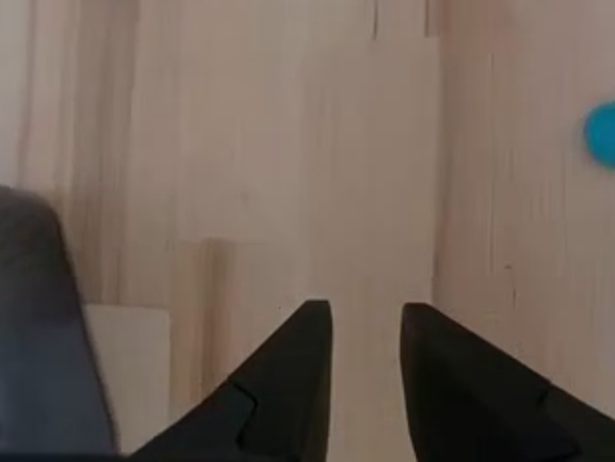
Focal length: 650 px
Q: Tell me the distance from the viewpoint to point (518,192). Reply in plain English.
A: Seen from the camera, point (518,192) lies at a depth of 18.9 cm.
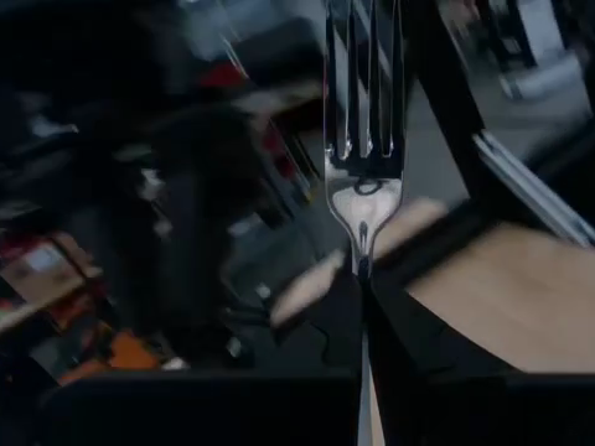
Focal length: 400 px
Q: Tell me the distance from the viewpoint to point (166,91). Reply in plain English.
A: Seen from the camera, point (166,91) lies at a depth of 16.5 cm.
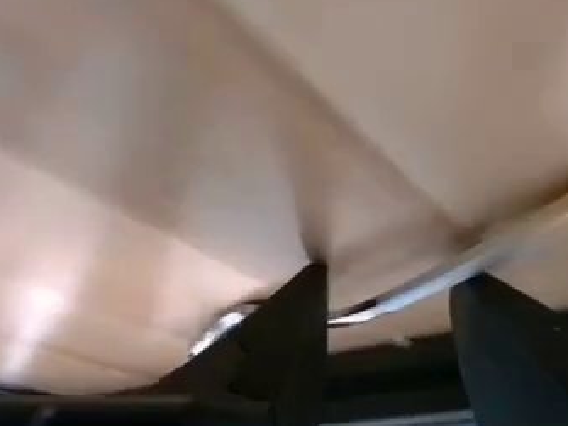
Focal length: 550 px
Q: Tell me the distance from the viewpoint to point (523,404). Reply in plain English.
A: Seen from the camera, point (523,404) lies at a depth of 7.3 cm.
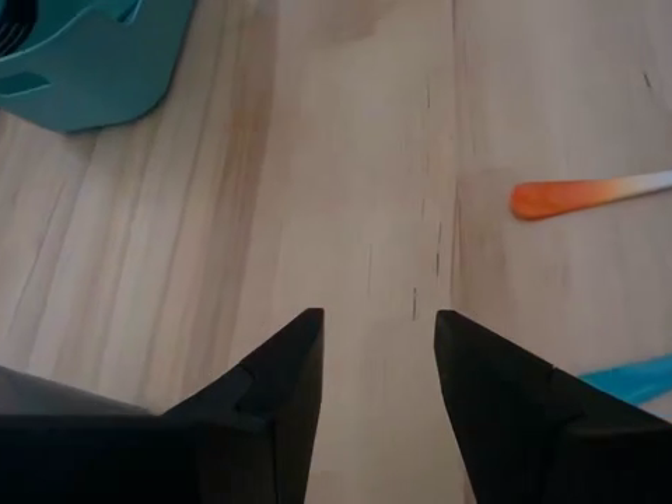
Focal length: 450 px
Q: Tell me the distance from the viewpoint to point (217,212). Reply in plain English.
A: Seen from the camera, point (217,212) lies at a depth of 26.4 cm.
